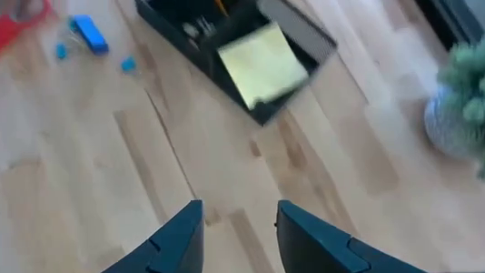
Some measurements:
Looking at the image, how far left or right of the fingertips is the organizer @ (193, 23)? Use m. Return JSON. Count right as positive.
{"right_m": -0.04}
Please give the three-axis offset from the jaws to the plant @ (475, 75). Use m. Return JSON. Use signs: + is right and down and forward.
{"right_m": 0.22, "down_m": -0.04, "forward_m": 0.18}
in the cam frame, jaws up or down toward the organizer @ (193, 23)
Return JSON.
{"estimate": "up"}
how far in front of the tool tip is the organizer @ (193, 23), along the approach
Use m. Return JSON.
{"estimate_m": 0.29}
